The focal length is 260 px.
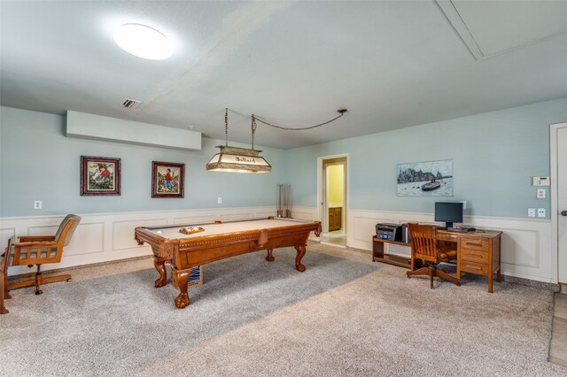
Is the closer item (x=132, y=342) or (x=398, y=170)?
(x=132, y=342)

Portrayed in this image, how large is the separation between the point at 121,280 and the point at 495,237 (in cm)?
497

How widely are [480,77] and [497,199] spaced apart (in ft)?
6.52

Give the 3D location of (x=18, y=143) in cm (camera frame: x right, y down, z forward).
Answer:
(-384, -65, 378)

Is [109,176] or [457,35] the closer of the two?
[457,35]

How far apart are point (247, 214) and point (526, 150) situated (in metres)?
5.15

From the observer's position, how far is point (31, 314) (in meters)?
2.60

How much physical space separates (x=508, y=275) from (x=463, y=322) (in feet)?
6.11

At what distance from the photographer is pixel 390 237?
445 cm

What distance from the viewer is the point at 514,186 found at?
3633mm

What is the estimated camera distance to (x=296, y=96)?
127 inches

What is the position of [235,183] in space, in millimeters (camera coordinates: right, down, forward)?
(-1138, -115, 6164)

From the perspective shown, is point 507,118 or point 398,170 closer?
point 507,118

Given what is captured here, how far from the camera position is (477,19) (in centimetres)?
181

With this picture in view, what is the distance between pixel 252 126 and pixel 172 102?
1.35 metres

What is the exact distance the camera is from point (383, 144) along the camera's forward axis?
5059mm

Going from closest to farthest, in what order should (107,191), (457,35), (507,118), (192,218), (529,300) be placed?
(457,35) → (529,300) → (507,118) → (107,191) → (192,218)

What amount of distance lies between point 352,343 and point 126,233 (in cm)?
420

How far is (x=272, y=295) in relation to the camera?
123 inches

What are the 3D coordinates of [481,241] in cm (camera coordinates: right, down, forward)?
(246, 66, 325)

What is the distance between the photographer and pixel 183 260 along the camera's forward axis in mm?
2711

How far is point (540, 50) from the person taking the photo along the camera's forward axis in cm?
218

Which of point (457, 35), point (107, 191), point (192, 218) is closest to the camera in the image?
point (457, 35)
